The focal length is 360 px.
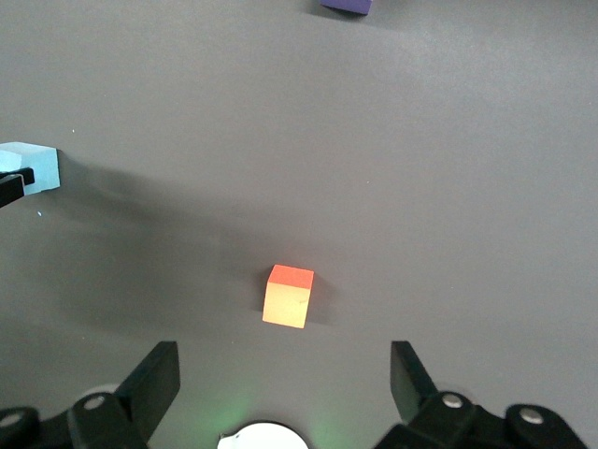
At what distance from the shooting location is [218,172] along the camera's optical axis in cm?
51.3

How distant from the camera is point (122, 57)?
1.577 feet

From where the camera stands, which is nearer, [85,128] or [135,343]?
[85,128]

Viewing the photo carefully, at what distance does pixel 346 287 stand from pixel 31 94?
1.742 ft

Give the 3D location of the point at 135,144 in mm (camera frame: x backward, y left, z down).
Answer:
(-513, 236, -116)

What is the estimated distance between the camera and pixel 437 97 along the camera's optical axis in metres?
0.458

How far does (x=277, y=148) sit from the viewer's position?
1.625ft

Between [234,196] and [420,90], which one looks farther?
[234,196]

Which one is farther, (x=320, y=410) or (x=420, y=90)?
(x=320, y=410)

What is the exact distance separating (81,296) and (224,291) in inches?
9.72

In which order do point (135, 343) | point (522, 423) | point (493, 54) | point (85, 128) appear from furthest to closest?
point (135, 343) > point (85, 128) > point (493, 54) > point (522, 423)

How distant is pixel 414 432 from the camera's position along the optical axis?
3.44 inches

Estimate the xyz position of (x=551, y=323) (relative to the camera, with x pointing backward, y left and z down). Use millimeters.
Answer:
(-529, -370, 144)

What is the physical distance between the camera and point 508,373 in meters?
0.560

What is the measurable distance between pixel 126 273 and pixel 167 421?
0.294 meters

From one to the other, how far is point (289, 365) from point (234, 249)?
216 millimetres

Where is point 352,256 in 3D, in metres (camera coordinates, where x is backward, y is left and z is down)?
(-0.530, -0.075, 0.045)

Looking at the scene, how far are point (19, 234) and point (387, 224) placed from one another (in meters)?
0.577

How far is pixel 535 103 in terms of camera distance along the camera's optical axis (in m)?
0.448

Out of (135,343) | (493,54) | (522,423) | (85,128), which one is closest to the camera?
(522,423)

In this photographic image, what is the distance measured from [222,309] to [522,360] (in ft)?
1.550

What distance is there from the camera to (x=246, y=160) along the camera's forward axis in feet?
1.654

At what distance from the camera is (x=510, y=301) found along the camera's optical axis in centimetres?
52.6
